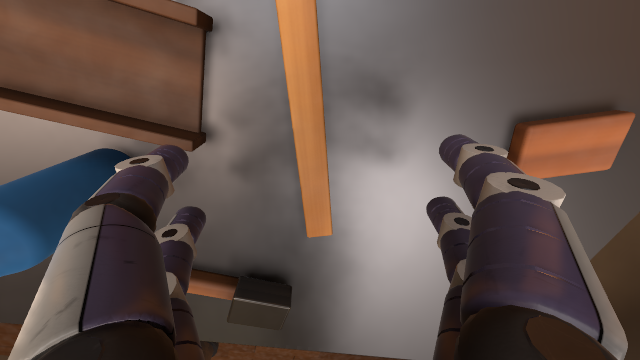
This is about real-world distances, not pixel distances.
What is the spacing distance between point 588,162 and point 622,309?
1.191 meters

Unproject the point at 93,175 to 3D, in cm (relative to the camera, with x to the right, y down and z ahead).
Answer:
(-20.8, -0.4, 20.8)

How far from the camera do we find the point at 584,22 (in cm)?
22.4

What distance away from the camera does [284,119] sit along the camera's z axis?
24.8 cm

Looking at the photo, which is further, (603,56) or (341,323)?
(341,323)

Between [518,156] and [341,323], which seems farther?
[341,323]

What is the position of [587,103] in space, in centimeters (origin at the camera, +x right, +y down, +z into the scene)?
(30.6, -8.8, 26.0)

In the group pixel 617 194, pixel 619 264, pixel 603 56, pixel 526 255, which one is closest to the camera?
pixel 526 255

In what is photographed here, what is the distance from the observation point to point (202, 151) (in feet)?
0.847

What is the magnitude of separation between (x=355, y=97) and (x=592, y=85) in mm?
264

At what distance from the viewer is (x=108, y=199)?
100 millimetres

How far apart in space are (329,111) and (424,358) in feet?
1.799

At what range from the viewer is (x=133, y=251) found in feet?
0.243

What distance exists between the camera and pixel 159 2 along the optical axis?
0.561ft

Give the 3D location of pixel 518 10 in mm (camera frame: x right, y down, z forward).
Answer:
(189, -162, 216)

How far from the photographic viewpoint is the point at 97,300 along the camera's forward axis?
2.16 inches

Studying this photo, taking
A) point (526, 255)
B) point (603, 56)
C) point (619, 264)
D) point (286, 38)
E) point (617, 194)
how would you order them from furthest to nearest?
point (619, 264) > point (617, 194) > point (603, 56) > point (286, 38) > point (526, 255)

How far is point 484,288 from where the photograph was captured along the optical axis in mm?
61

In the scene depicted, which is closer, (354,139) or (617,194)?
(354,139)

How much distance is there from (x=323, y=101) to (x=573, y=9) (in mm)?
255

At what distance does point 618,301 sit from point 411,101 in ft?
4.568

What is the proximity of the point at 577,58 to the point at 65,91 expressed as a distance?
516 millimetres

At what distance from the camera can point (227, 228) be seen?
0.306 metres
